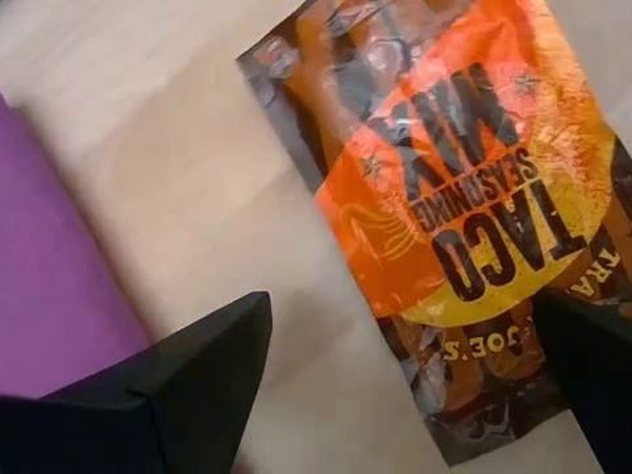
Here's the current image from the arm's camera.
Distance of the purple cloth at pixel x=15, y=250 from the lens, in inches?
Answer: That's 4.6 in.
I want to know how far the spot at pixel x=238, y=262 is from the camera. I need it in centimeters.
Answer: The spot at pixel x=238, y=262 sits about 11.5 cm away.
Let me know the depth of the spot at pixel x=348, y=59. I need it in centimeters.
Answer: That's 10.6 cm.
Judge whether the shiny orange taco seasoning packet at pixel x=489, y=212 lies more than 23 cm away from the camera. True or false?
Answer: False.
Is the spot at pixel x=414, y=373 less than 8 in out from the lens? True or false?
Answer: True.
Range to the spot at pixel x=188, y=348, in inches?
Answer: I'd say 3.0 in.
